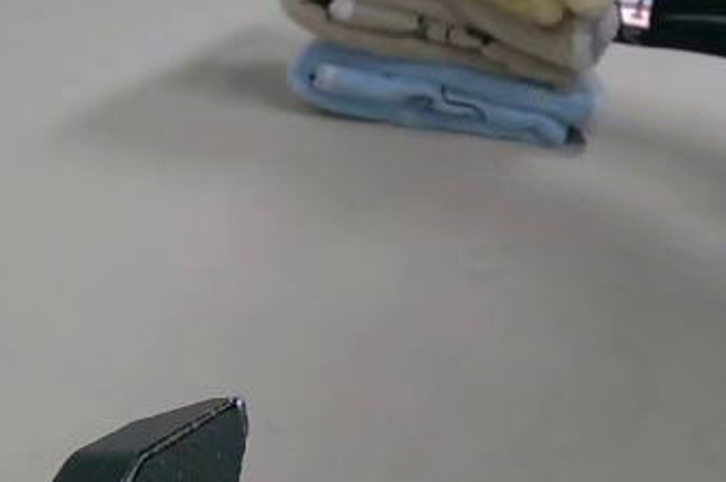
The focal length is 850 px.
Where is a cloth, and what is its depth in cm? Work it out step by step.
Location: (399, 20)
Endpoints: (282, 7), (605, 48)
Size in pixels = sqrt((605 - 282)^2 + (48 - 7)^2) = 326 px
Real size: about 16.8 cm
Distance = focal length * real size / size in pixels = 850 * 16.8 / 326 = 43.8 cm
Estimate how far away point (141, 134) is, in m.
0.41
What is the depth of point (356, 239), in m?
0.34
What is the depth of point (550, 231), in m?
0.37
